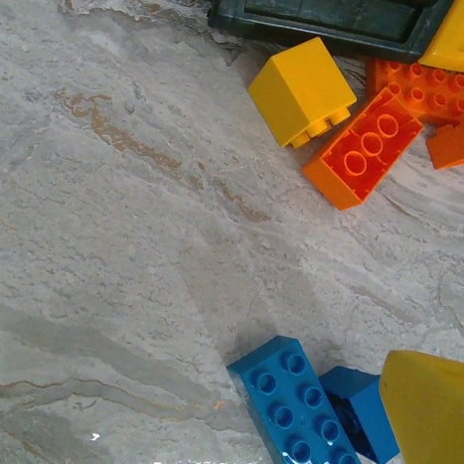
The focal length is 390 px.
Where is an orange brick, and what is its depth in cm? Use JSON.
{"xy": [430, 93], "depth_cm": 23.4}
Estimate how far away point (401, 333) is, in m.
0.211
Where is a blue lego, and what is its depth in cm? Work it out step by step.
Pixel: (293, 416)
Endpoints: (258, 430), (325, 396)
Apparent size = sqrt((325 - 258)^2 + (430 - 396)^2) = 75 px
Real size ≈ 3.3 cm
Distance from the camera = focal length * real size / apparent size = 390 * 3.3 / 75 = 17.2 cm
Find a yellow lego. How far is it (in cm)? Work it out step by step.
Pixel: (300, 91)
Endpoints: (277, 53), (324, 132)
Apparent size = sqrt((324 - 277)^2 + (132 - 53)^2) = 92 px
Real size ≈ 4.5 cm
Distance from the camera = focal length * real size / apparent size = 390 * 4.5 / 92 = 19.1 cm
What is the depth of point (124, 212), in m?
0.190
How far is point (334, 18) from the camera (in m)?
0.195
